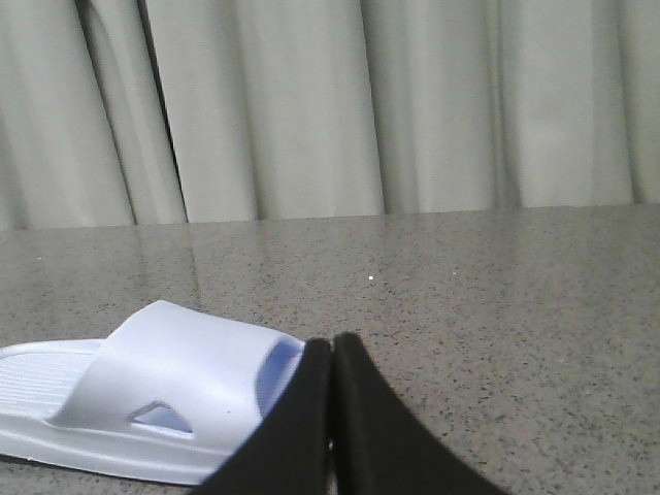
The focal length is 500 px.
The range from the camera to the spot at pixel column 368, row 304 is 40 centimeters.
In camera coordinates, the spot at pixel column 411, row 209 has a depth of 65 centimeters.
Of the spot at pixel column 146, row 358 and the spot at pixel column 439, row 66, the camera is farther from the spot at pixel column 439, row 66.
The estimated depth of the spot at pixel column 307, row 286 from the camera is 45 centimeters.
The spot at pixel column 129, row 450 sits 24 centimeters from the camera.
Taking depth into account, the spot at pixel column 352, row 340 and the spot at pixel column 307, row 286 are 34 centimeters apart.
